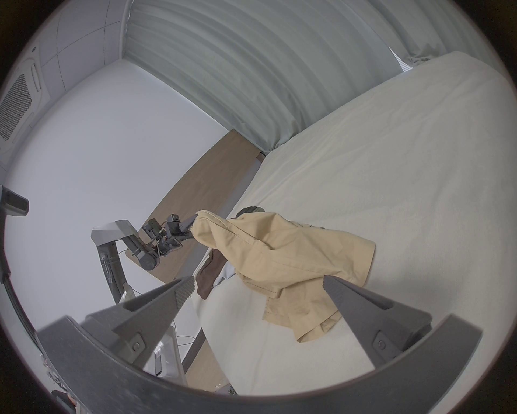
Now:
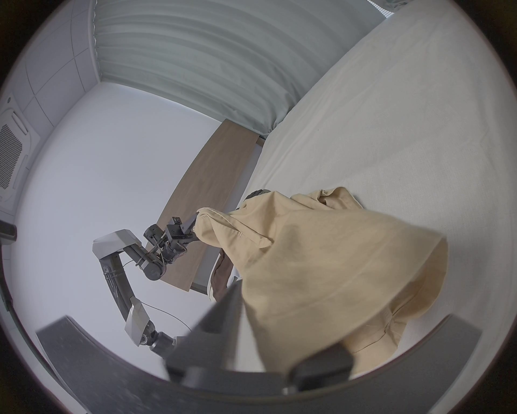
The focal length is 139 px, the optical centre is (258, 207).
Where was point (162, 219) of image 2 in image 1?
[156, 214]
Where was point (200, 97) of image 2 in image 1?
[214, 103]
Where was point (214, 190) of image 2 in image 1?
[210, 194]
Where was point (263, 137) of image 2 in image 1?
[264, 154]
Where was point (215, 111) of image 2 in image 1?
[224, 119]
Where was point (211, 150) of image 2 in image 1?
[214, 156]
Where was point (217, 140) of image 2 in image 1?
[221, 147]
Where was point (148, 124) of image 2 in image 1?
[158, 116]
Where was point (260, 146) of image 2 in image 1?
[259, 161]
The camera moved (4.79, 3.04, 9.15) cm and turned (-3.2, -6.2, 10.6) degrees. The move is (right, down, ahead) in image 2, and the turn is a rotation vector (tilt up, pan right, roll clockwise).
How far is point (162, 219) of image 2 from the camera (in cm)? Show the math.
Match in image 1: (156, 214)
Lens distortion: too large to triangulate
Depth by eye ≈ 86.5 cm
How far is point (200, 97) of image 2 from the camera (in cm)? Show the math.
Match in image 1: (214, 103)
Lens distortion: too large to triangulate
Depth by eye ≈ 107.4 cm
